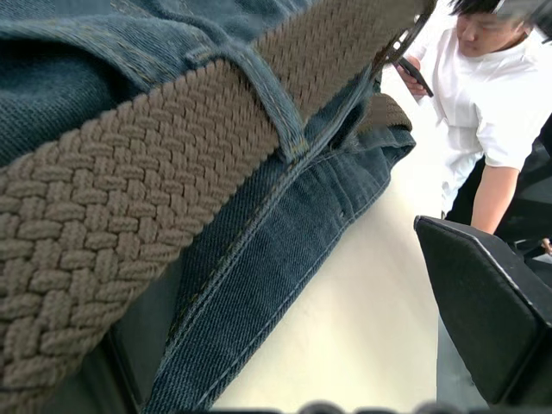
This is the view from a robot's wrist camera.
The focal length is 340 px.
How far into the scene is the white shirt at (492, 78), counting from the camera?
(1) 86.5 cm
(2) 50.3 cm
(1) 86.5 cm
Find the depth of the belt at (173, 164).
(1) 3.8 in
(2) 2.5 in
(2) 2.5 in
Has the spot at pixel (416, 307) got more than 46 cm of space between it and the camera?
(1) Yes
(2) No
(2) No
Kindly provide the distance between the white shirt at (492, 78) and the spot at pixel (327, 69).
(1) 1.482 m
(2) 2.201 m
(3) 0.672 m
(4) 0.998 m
(4) 0.998 m
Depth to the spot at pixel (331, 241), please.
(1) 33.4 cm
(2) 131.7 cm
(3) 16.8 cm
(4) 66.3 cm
(3) 16.8 cm
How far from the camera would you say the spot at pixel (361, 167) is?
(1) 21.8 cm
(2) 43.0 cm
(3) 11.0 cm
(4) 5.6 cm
(1) 21.8 cm
